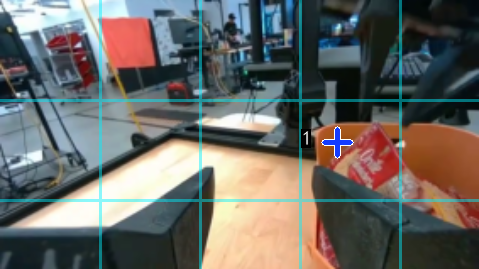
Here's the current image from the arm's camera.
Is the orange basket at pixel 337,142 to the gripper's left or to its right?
Right

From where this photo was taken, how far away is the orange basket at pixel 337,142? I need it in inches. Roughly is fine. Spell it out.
Fourteen inches

